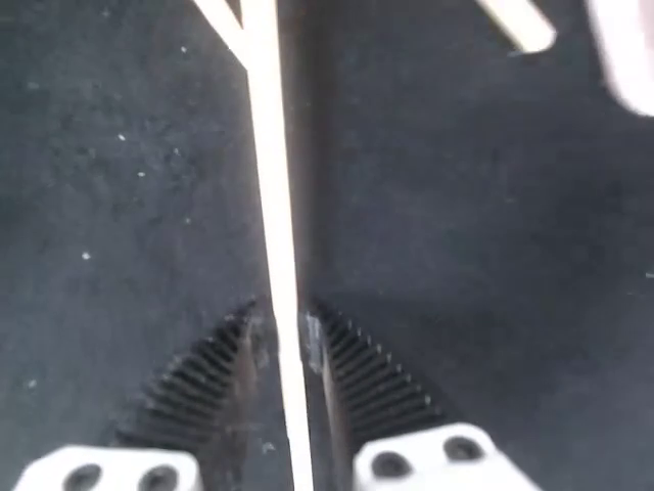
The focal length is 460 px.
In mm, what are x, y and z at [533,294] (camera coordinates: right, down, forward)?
(67, 17, 146)

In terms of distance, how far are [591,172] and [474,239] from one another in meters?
0.04

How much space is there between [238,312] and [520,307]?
89mm

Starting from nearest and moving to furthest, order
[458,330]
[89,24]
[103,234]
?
[89,24]
[103,234]
[458,330]

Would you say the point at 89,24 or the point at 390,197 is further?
the point at 390,197

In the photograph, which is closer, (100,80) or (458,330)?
(100,80)

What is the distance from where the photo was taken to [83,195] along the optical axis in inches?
4.81

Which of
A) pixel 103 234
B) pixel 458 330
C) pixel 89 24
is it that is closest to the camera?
pixel 89 24

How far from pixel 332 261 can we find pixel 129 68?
0.07 metres

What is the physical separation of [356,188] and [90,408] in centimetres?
11.0

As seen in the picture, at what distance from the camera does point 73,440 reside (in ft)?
0.51

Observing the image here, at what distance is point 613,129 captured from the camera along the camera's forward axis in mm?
126

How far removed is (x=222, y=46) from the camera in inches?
4.34

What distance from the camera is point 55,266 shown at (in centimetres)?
12.9

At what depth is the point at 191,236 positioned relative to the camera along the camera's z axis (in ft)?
0.42

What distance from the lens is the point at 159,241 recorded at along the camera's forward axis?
12.9cm

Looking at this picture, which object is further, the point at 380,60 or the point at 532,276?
the point at 532,276

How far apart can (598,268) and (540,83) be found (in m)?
0.06

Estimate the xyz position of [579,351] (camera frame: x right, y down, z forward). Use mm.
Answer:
(87, 38, 157)

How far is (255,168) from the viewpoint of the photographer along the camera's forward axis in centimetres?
12.3

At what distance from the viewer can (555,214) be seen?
0.444 feet

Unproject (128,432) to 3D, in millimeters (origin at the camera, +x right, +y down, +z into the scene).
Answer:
(-34, 34, 82)
